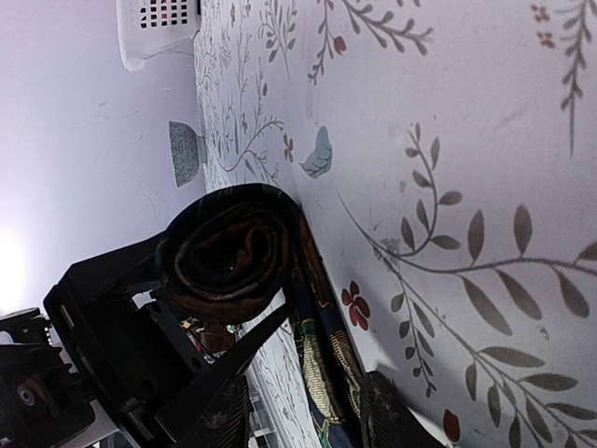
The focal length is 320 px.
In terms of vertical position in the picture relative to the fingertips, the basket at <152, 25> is further up.
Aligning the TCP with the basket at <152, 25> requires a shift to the left.
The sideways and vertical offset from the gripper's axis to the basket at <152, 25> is 0.188 m to the left and 0.176 m up.
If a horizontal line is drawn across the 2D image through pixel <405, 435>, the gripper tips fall above it.
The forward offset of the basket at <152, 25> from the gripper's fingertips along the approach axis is 0.337 m.
